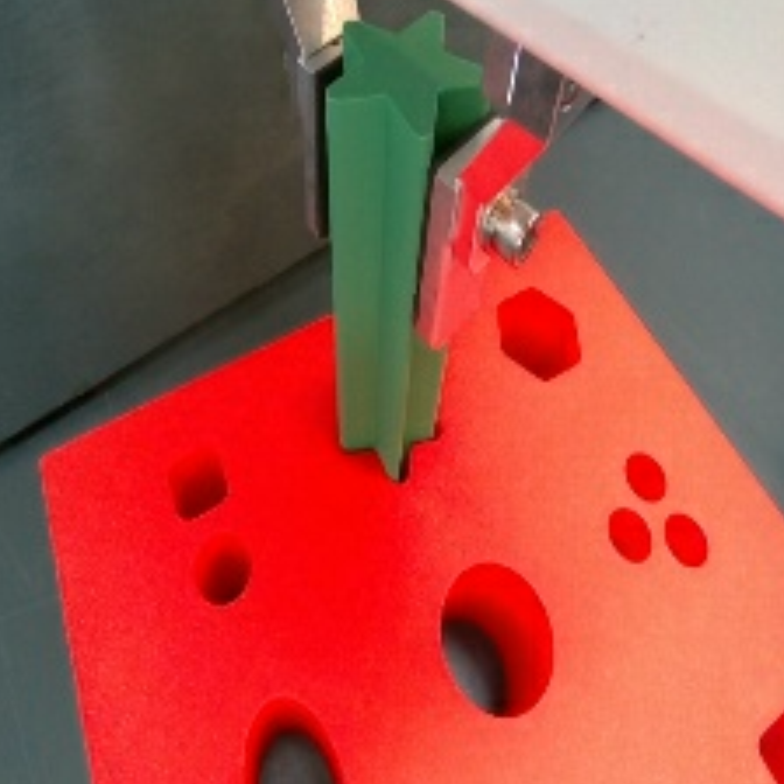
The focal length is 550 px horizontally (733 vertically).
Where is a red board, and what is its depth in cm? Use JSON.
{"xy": [232, 575], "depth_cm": 18.9}
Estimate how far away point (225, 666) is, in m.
0.166
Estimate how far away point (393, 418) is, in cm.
16.5
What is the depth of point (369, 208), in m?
0.130
